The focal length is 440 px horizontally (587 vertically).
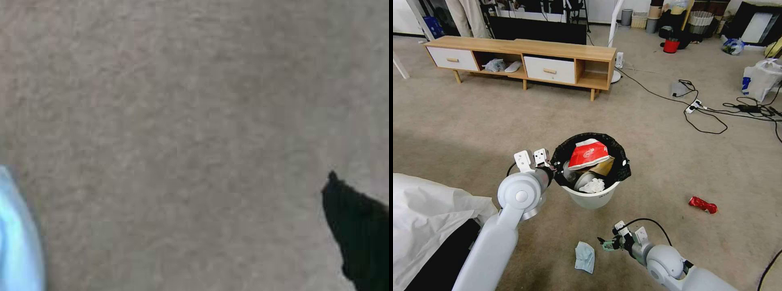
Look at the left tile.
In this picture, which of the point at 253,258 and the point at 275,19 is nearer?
the point at 253,258

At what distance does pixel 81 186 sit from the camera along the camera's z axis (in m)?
0.253

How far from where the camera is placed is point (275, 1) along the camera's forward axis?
0.986 ft

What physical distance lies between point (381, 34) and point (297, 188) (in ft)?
0.309

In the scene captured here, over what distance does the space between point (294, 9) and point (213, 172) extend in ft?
0.323

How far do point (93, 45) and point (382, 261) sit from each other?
218mm

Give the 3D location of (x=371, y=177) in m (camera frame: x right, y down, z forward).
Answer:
(0.096, 0.014, 0.265)

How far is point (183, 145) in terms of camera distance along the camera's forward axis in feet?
0.869

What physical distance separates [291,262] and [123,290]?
3.62 inches

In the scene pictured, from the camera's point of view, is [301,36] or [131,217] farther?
[301,36]

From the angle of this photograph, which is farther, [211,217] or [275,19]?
[275,19]

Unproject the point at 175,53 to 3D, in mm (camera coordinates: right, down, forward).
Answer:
(-13, -44, 285)

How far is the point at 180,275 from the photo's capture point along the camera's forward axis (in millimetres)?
240

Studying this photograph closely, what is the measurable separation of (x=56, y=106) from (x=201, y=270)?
0.117 m

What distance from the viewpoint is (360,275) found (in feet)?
0.377

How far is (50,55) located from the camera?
11.01 inches

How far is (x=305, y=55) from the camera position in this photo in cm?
28.9

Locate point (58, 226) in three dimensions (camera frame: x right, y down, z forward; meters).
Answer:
(-0.079, 0.035, 0.244)

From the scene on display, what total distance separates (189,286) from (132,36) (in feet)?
0.415

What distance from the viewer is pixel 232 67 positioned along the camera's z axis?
0.283 m

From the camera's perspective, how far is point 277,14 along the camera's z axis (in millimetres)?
297
